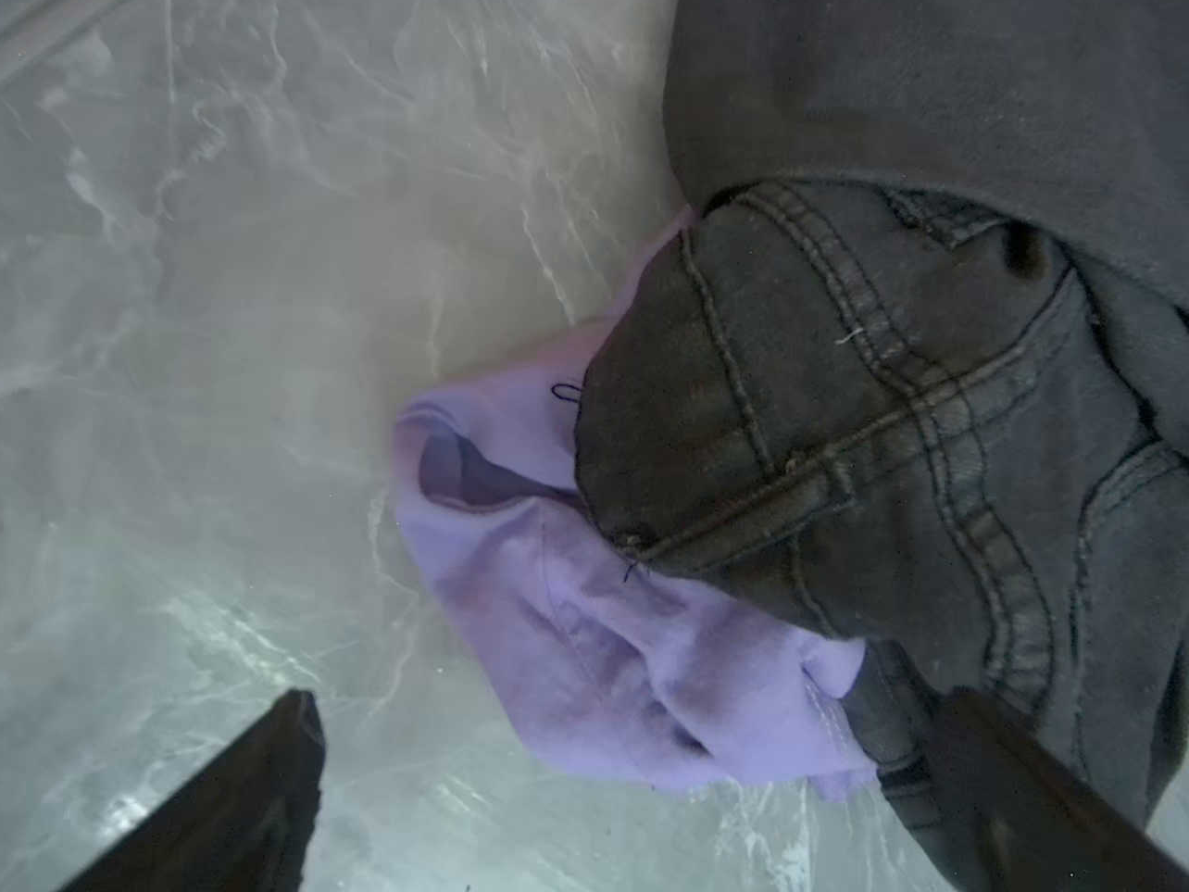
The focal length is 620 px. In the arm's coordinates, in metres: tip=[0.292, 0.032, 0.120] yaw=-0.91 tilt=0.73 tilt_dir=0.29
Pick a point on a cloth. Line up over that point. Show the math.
Cloth: pixel (652, 684)
Where the gripper would land: (533, 627)
Offset right in the picture ≈ 0.032 m
Offset up in the picture ≈ -0.014 m
Picture right, in the arm's axes = (cos(yaw), sin(yaw)) = (cos(-0.91), sin(-0.91)) = (0.614, -0.790)
Picture up, in the arm's axes = (-sin(yaw), cos(yaw)) = (0.790, 0.614)
Move = offset right × picture right + offset up × picture up = 0.032 × (0.614, -0.790) + (-0.014) × (0.790, 0.614) = (0.009, -0.034) m
Goal = tip + move = (0.292, 0.032) + (0.009, -0.034) = (0.301, -0.002) m
Length of the move = √(0.009² + (-0.034)²) = 0.035 m
Lined up before the move (within 0.02 m)? 0.035 ≥ 0.02, so no
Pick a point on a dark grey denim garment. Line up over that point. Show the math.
Dark grey denim garment: pixel (1115, 193)
Where the gripper would land: (533, 627)
Offset right in the picture ≈ 0.138 m
Offset up in the picture ≈ 0.107 m
Picture right, in the arm's axes = (cos(yaw), sin(yaw)) = (cos(-0.91), sin(-0.91)) = (0.614, -0.790)
Picture up, in the arm's axes = (-sin(yaw), cos(yaw)) = (0.790, 0.614)
Move = offset right × picture right + offset up × picture up = 0.138 × (0.614, -0.790) + 0.107 × (0.790, 0.614) = (0.169, -0.043) m
Goal = tip + move = (0.292, 0.032) + (0.169, -0.043) = (0.461, -0.011) m
Length of the move = √(0.169² + (-0.043)²) = 0.174 m
Lined up before the move (within 0.02 m)? 0.174 ≥ 0.02, so no
